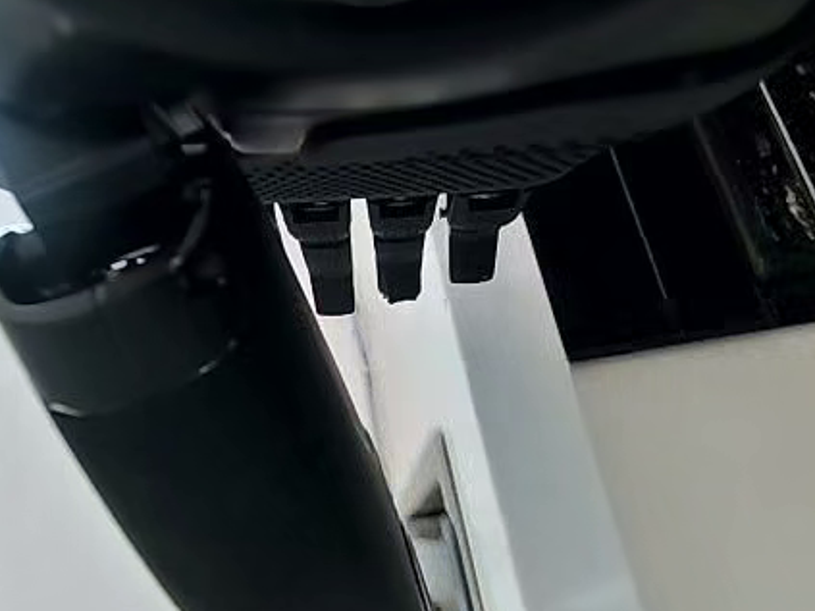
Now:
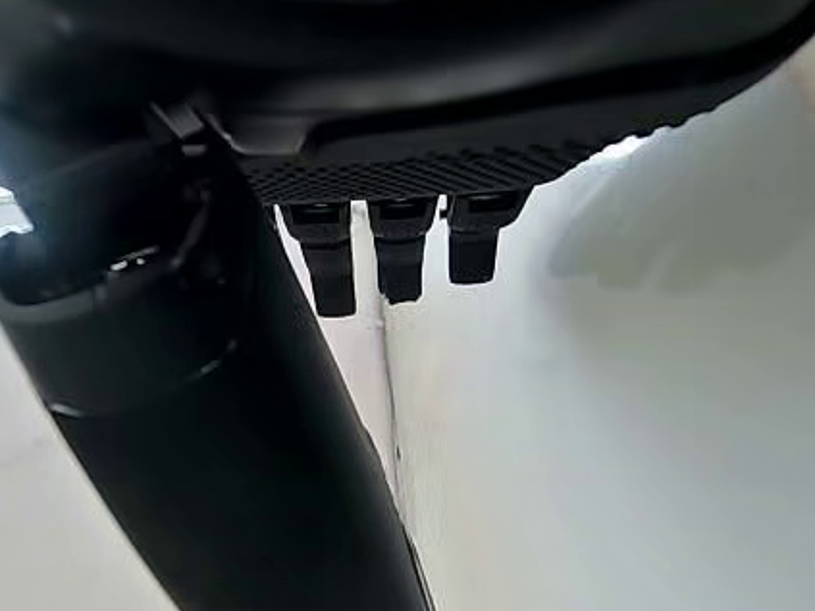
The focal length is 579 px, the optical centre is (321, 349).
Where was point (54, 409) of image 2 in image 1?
on the gripper
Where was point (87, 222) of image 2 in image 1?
on the gripper
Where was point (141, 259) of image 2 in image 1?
on the gripper
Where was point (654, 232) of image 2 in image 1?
hidden
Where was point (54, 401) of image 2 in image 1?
on the gripper
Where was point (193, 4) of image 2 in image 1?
on the gripper
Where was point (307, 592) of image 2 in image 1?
on the gripper
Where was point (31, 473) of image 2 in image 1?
hidden
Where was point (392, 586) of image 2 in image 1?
on the gripper
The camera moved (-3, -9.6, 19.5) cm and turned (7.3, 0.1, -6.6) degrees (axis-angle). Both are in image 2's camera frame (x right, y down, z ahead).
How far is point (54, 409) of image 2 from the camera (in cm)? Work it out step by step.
Match in image 1: it moves with the camera, so can't triangulate
Depth ~ 6.1 cm
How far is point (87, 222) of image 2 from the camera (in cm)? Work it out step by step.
Match in image 1: it moves with the camera, so can't triangulate
Depth ~ 5.7 cm
